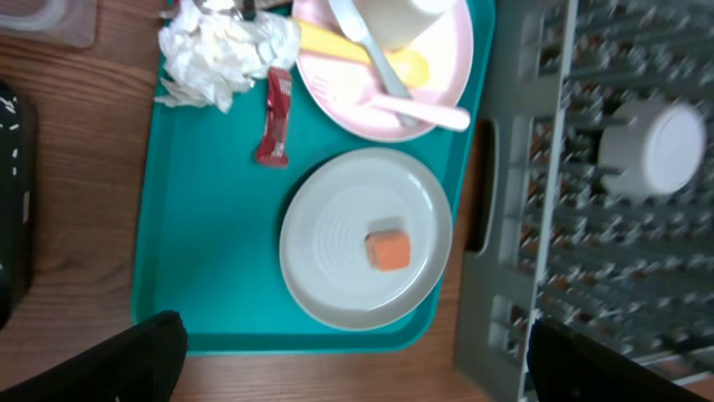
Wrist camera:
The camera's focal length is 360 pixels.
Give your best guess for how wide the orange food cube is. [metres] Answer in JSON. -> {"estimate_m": 0.042}
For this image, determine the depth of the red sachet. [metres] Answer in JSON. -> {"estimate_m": 0.318}
